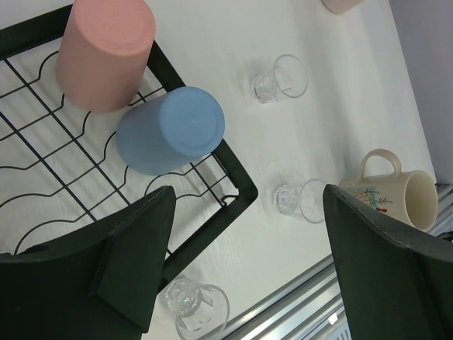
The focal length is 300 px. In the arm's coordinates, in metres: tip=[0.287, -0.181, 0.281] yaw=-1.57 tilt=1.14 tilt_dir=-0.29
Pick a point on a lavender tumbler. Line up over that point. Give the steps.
Lavender tumbler: pixel (174, 130)
Where the gripper would land: (139, 203)
Error right in the picture ≈ -0.006 m, after correcting for the viewing angle (in raw pixels, the point is right of the landing spot)
Error up in the picture ≈ 0.056 m
Picture right, in the arm's axes = (cos(yaw), sin(yaw)) = (cos(-1.57), sin(-1.57)) = (0.001, -1.000)
Picture up, in the arm's axes = (-sin(yaw), cos(yaw)) = (1.000, 0.001)
Move = error right * picture right + error up * picture up = -0.006 * (0.001, -1.000) + 0.056 * (1.000, 0.001) = (0.056, 0.006) m
New position = tip + move = (0.287, -0.181) + (0.056, 0.006) = (0.343, -0.175) m
Length of the move = sqrt(0.056^2 + 0.006^2) = 0.056 m
Lined up before the move (within 0.02 m)? 0.056 >= 0.02, so no
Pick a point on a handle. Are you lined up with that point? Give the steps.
Handle: pixel (382, 153)
Where the gripper would land: (139, 203)
Error right in the picture ≈ 0.339 m
Error up in the picture ≈ 0.079 m
Picture right, in the arm's axes = (cos(yaw), sin(yaw)) = (cos(-1.57), sin(-1.57)) = (0.001, -1.000)
Picture up, in the arm's axes = (-sin(yaw), cos(yaw)) = (1.000, 0.001)
Move = error right * picture right + error up * picture up = 0.339 * (0.001, -1.000) + 0.079 * (1.000, 0.001) = (0.079, -0.339) m
New position = tip + move = (0.287, -0.181) + (0.079, -0.339) = (0.366, -0.520) m
Length of the move = sqrt(0.079^2 + (-0.339)^2) = 0.348 m
Lined up (within 0.02 m)? 0.348 >= 0.02, so no
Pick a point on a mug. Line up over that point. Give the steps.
Mug: pixel (418, 203)
Where the gripper would land: (139, 203)
Error right in the picture ≈ 0.412 m
Error up in the picture ≈ 0.002 m
Picture right, in the arm's axes = (cos(yaw), sin(yaw)) = (cos(-1.57), sin(-1.57)) = (0.001, -1.000)
Picture up, in the arm's axes = (-sin(yaw), cos(yaw)) = (1.000, 0.001)
Move = error right * picture right + error up * picture up = 0.412 * (0.001, -1.000) + 0.002 * (1.000, 0.001) = (0.002, -0.412) m
New position = tip + move = (0.287, -0.181) + (0.002, -0.412) = (0.289, -0.593) m
Length of the move = sqrt(0.002^2 + (-0.412)^2) = 0.412 m
Lined up before the move (within 0.02 m)? 0.412 >= 0.02, so no
